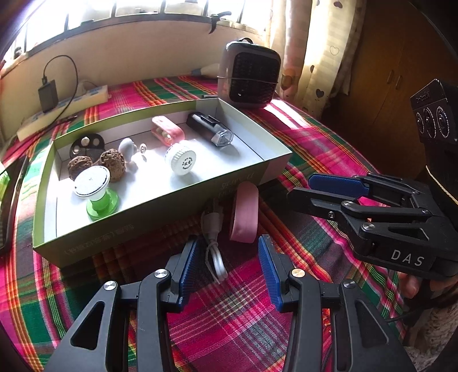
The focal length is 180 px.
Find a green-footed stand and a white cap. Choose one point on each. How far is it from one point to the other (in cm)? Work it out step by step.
Green-footed stand: at (97, 195), depth ≈ 10.3 cm
White cap: at (181, 159), depth ≈ 15.1 cm
Gap in the image plane ≈ 6.2 cm
Depth gap = 15.1 − 10.3 = 4.8 cm
Straight-line distance = √(gap in the image plane² + depth gap²) = √(6.2² + 4.8²) = 7.8 cm
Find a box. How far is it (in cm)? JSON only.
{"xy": [160, 206], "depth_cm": 10.9}
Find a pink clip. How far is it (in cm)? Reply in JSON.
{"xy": [167, 132], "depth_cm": 17.8}
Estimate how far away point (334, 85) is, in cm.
68.7
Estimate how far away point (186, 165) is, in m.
0.162
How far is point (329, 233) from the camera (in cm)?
15.8
